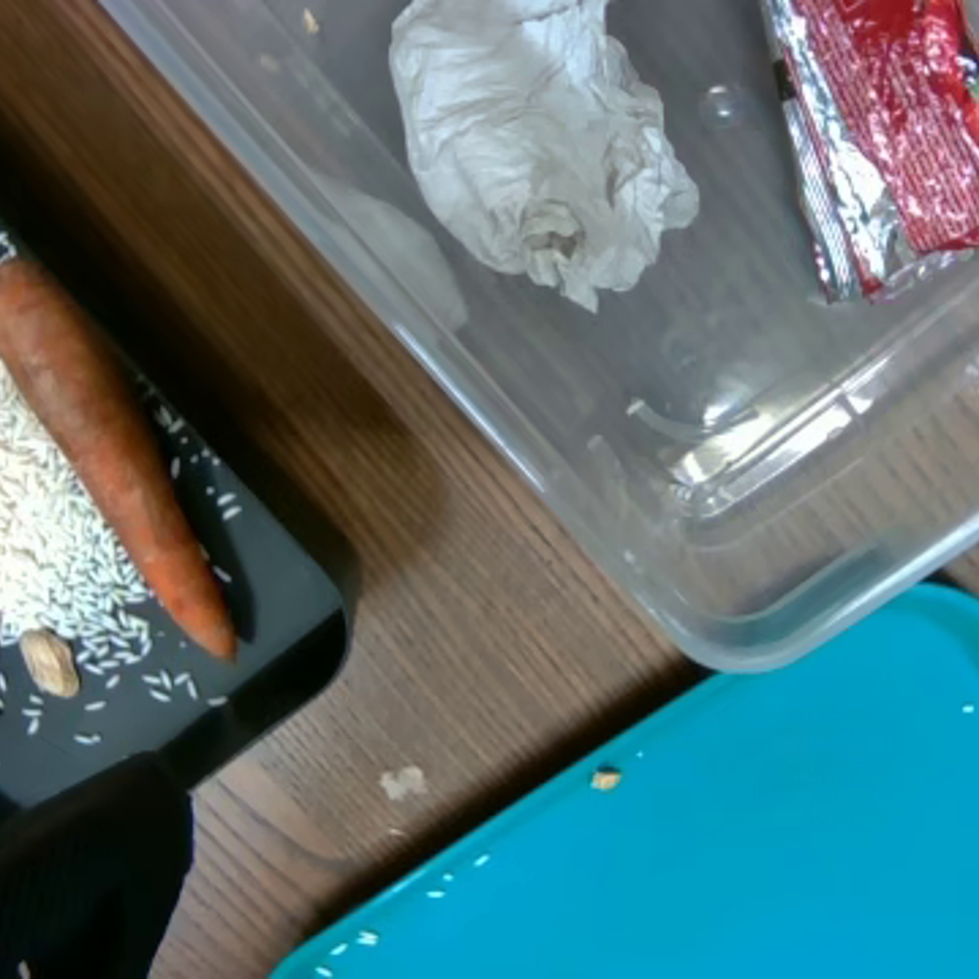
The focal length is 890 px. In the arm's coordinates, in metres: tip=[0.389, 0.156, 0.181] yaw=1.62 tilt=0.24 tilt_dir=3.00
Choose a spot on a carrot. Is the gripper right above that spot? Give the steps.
Carrot: pixel (44, 335)
Spot straight below the gripper: (589, 554)
Error right in the image ≈ -0.143 m
Error up in the image ≈ 0.041 m
Image right, in the arm's axes = (cos(yaw), sin(yaw)) = (cos(1.62), sin(1.62)) = (-0.049, 0.999)
Image up, in the arm's axes = (-sin(yaw), cos(yaw)) = (-0.999, -0.049)
Move = error right × image right + error up × image up = -0.143 × (-0.049, 0.999) + 0.041 × (-0.999, -0.049) = (-0.034, -0.145) m
Goal = tip + move = (0.389, 0.156) + (-0.034, -0.145) = (0.355, 0.011) m
Length of the move = √((-0.034)² + (-0.145)²) = 0.149 m
Lined up (within 0.02 m)? 0.149 ≥ 0.02, so no
